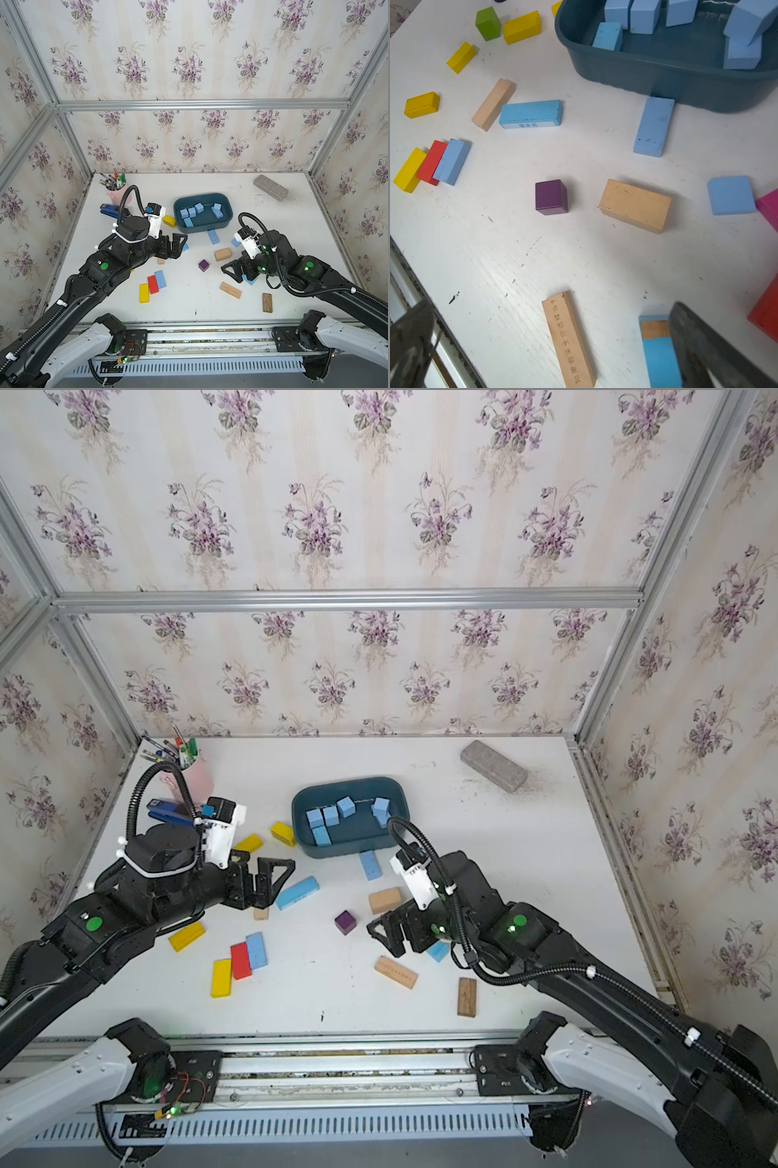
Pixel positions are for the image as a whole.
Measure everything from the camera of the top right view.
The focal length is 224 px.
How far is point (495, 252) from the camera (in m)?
0.271
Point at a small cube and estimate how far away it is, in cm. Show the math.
Location: (731, 195)
Edges: (730, 176), (733, 214)
Apparent size = √((733 - 730)² + (214 - 176)²) = 38 px
True size ≈ 3.3 cm
Depth = focal length × true size / apparent size = 224 × 3.3 / 38 = 19.5 cm
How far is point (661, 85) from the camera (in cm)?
23.6
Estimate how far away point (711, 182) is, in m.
0.212
